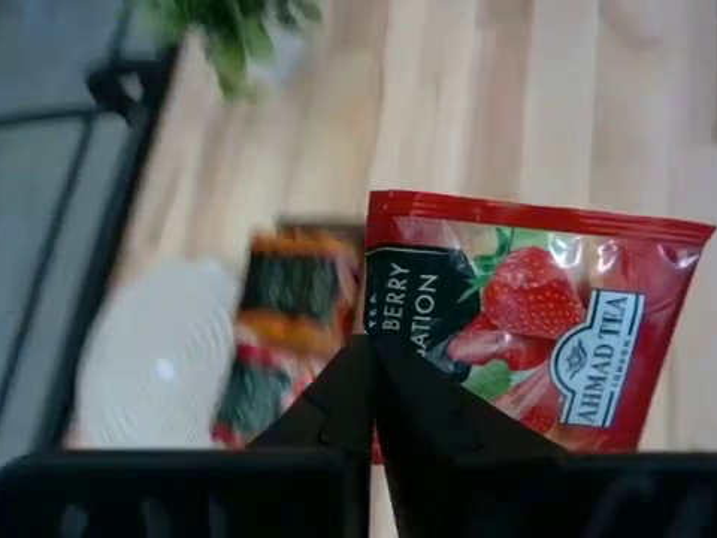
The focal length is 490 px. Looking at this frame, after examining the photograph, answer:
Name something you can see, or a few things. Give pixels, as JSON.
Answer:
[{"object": "red tea sachet", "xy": [525, 336]}]

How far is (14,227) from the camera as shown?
1955mm

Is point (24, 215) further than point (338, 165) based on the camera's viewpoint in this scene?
Yes

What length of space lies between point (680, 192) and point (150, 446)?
40.8 cm

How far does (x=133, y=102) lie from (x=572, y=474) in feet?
1.821

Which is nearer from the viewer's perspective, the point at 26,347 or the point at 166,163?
the point at 166,163

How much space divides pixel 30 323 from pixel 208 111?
1739 millimetres

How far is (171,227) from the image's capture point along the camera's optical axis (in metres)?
0.441

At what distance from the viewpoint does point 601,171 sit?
318 millimetres

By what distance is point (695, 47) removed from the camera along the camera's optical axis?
31.9cm

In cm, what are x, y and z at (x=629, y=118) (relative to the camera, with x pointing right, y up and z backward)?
(17.4, 9.7, -32.1)

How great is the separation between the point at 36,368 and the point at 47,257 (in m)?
0.432

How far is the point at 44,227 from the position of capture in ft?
6.159

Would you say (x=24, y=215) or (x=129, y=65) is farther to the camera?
(x=24, y=215)

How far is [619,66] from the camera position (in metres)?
0.334

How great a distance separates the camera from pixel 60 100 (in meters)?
2.072

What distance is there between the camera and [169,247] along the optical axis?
0.435 m

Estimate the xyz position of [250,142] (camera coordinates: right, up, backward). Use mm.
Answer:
(-99, 115, -437)
